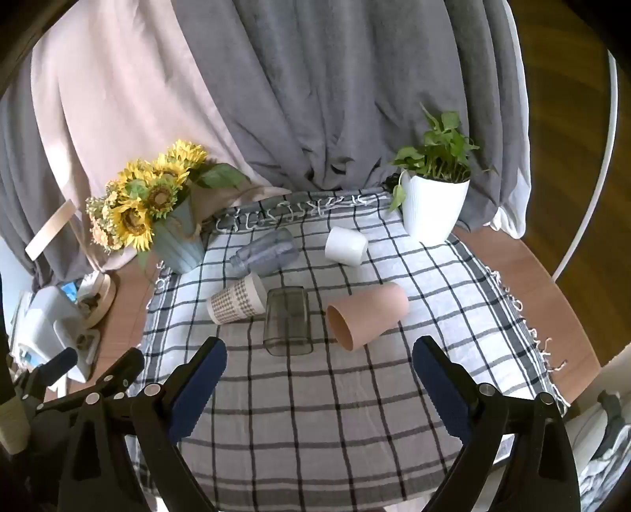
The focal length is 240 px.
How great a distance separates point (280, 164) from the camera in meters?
0.520

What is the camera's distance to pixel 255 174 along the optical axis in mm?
583

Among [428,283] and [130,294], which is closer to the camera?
[428,283]

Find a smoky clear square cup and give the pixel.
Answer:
[287,321]

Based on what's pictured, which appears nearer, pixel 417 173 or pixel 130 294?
pixel 417 173

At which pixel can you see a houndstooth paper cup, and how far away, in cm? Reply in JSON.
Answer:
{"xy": [237, 301], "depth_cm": 35.9}

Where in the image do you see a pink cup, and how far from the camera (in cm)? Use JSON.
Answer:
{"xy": [367, 315], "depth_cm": 30.7}

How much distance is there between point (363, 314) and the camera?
30.6cm

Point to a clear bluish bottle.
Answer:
[265, 252]

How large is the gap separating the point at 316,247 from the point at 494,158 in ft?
1.422

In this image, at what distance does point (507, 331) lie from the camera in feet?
1.021

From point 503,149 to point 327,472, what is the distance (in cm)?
63.8

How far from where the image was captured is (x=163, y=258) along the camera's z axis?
0.455 metres

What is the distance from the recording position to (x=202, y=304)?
0.430m

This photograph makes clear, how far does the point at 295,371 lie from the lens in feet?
1.069

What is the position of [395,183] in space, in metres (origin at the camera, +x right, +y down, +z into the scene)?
(0.191, -0.217, 0.560)

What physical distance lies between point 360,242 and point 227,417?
35.7 centimetres

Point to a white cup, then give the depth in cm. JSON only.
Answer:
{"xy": [346, 244], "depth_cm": 42.6}

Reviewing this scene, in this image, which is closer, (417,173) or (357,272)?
(417,173)

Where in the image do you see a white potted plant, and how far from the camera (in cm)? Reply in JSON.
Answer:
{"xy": [434, 197], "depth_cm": 38.8}

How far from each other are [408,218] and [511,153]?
29.3 centimetres

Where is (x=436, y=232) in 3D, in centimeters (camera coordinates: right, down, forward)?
(24.0, -7.8, 45.4)

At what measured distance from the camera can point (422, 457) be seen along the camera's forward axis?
215 mm
